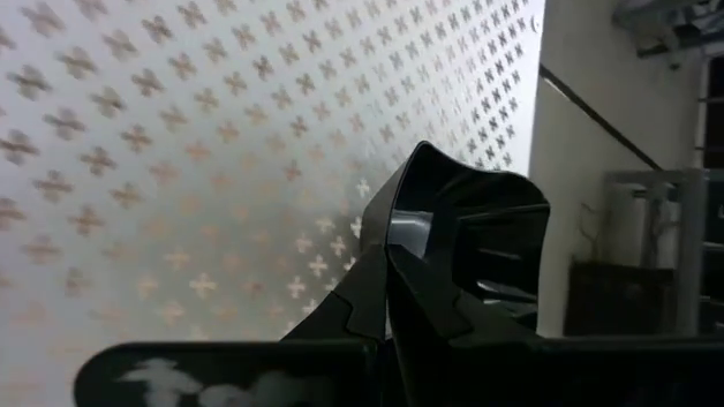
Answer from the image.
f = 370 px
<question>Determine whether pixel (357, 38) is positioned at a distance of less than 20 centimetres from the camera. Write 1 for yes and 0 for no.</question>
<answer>1</answer>
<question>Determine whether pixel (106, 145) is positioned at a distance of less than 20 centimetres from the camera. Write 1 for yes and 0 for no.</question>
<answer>1</answer>
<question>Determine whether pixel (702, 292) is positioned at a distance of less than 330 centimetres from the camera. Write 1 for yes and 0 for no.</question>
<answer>1</answer>
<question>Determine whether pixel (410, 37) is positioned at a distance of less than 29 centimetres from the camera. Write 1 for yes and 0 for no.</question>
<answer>1</answer>
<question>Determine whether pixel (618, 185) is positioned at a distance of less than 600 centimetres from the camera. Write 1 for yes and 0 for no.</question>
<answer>1</answer>
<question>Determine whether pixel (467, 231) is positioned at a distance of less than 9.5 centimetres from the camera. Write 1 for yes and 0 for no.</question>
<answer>0</answer>
